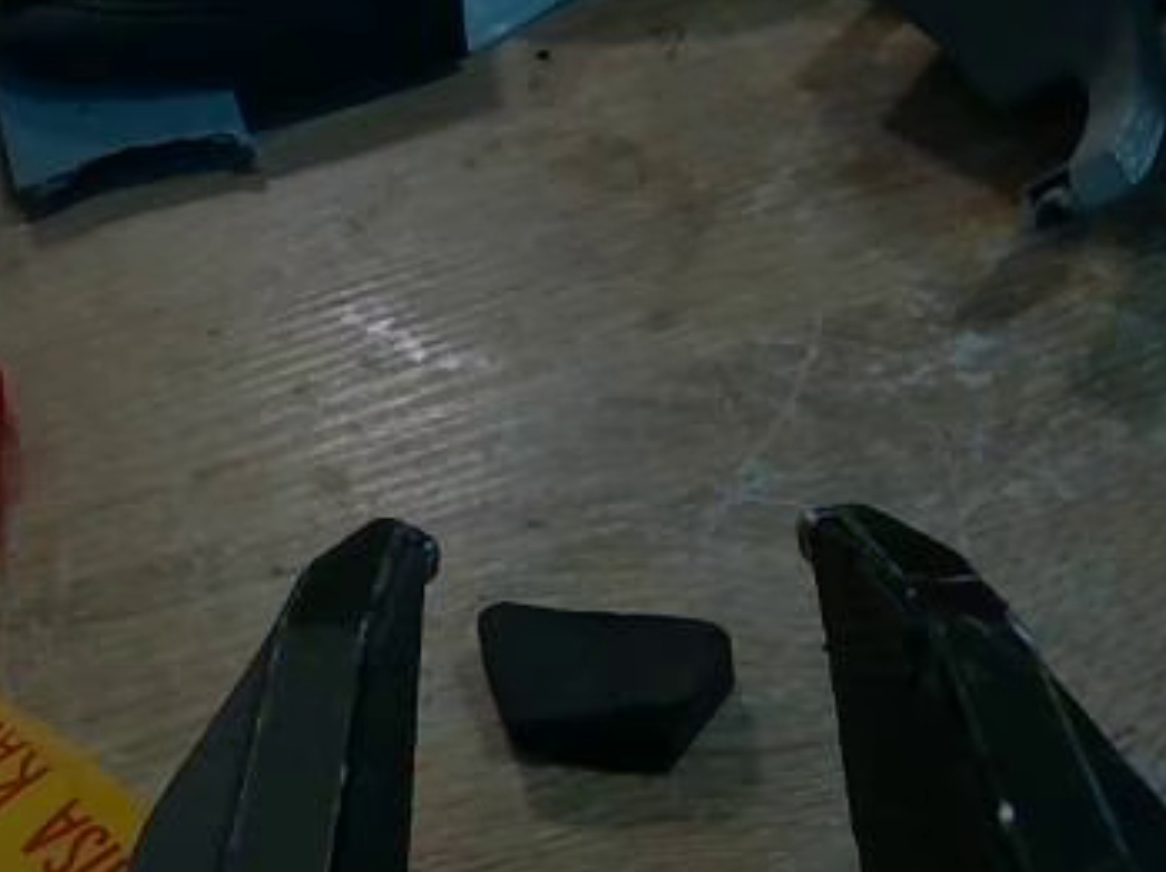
the small black scrap near (613, 693) len	1.2 inches
depth of the small black scrap near (613, 693)	6.8 inches
the small black scrap near (613, 693) real width	0.7 inches
